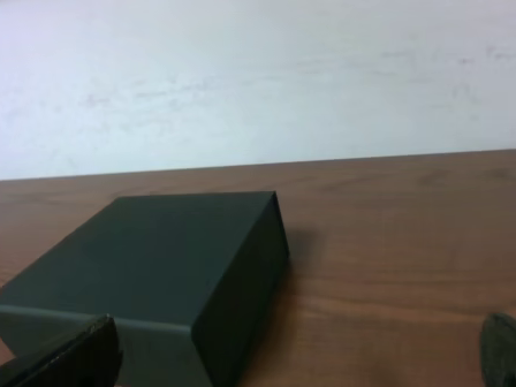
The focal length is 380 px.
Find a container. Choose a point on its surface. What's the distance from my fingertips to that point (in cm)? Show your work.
Where the fingertips would meet: pixel (293, 343), depth ≈ 9.5 cm
Container: pixel (148, 271), depth ≈ 29.3 cm
Forward = object depth − fingertip depth = 29.3 − 9.5 = 19.8 cm
Right of the fingertips ≈ -11.4 cm
Down from the fingertips ≈ 1.7 cm
Total distance = √(forward² + right² + down²) = √(19.8² + (-11.4)² + 1.7²) = 22.9 cm
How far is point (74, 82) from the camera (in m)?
0.71
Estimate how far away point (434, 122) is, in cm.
57.2
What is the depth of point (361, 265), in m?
0.38
